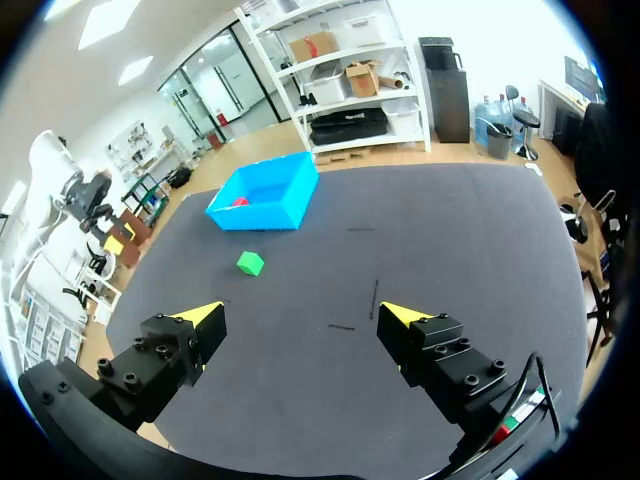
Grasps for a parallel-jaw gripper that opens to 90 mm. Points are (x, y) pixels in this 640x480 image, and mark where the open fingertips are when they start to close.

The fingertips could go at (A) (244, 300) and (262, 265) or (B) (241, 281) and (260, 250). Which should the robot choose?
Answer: B

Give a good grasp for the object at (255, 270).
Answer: [[245, 281], [262, 252]]

